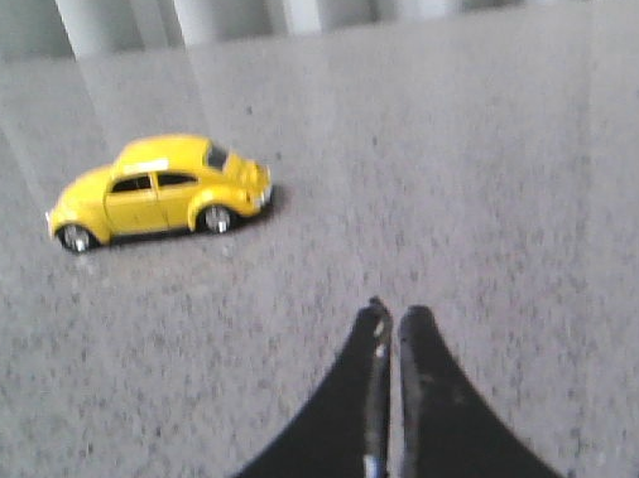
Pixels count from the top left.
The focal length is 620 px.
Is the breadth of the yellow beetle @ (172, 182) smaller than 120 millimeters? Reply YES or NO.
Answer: YES
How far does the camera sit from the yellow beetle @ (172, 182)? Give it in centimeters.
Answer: 30.0
